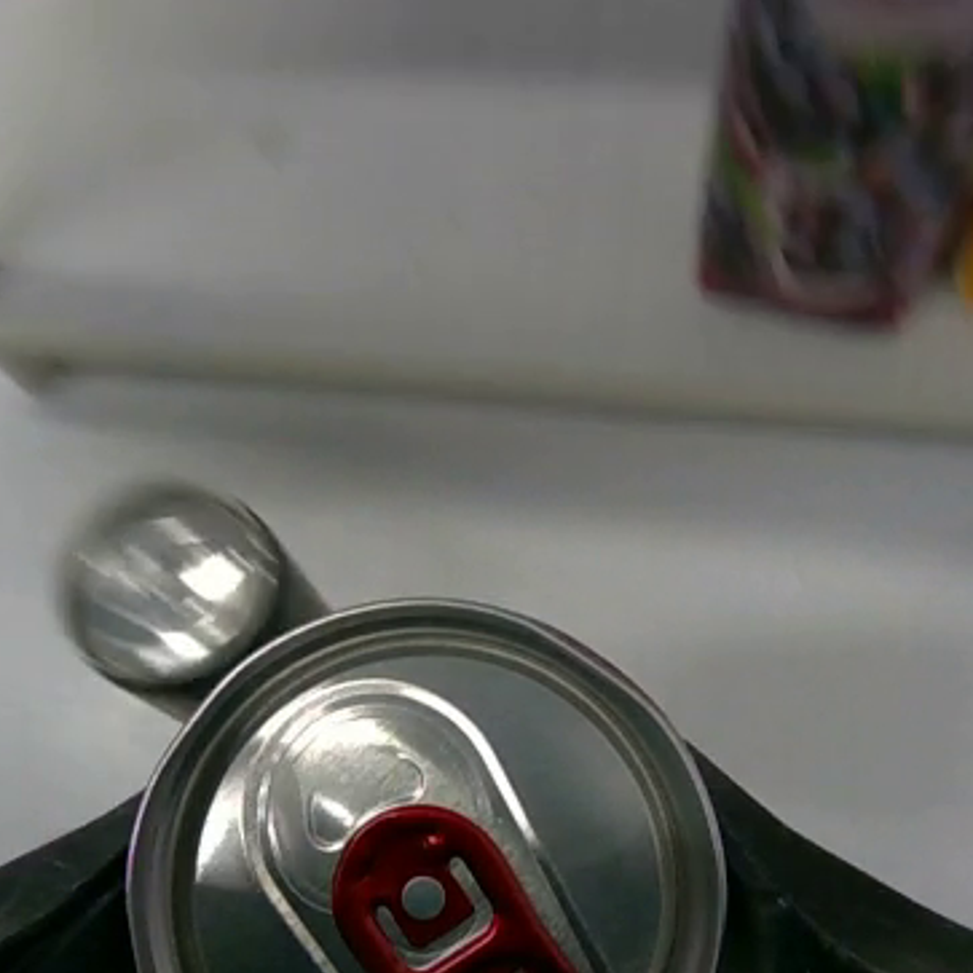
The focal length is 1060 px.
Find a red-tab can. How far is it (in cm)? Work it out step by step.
Position in the image: (427, 888)
Edge pixels: (133, 854), (718, 952)
Span in the image = √((718 - 133)² + (952 - 854)²) = 593 px
True span ≈ 5.4 cm
Depth = focal length × true span / span in the image = 1060 × 5.4 / 593 = 9.7 cm
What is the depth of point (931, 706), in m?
0.370
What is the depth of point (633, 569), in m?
0.392
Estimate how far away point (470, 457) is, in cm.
41.0
